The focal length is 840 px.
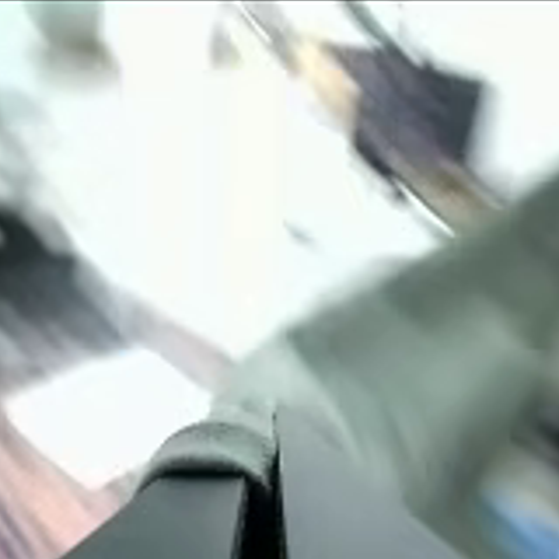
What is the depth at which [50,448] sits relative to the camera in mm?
1076

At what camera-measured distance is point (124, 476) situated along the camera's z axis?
3.505 ft

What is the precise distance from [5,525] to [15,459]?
4.28 inches

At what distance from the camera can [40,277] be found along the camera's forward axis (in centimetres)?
146.2

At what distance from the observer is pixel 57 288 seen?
1.441 metres

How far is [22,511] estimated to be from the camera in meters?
0.972

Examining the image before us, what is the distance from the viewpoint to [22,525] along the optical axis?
95.3 cm

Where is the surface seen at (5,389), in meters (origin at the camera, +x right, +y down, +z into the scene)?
(-0.381, 0.153, 1.154)

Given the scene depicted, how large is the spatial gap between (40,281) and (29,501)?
54.6 centimetres

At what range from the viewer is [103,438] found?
1.124 meters

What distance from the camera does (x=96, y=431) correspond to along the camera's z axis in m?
1.134

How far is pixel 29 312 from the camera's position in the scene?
53.56 inches

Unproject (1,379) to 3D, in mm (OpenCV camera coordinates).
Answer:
(-392, 141, 1173)

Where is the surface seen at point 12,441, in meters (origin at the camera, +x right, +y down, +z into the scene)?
(-0.343, 0.209, 1.063)
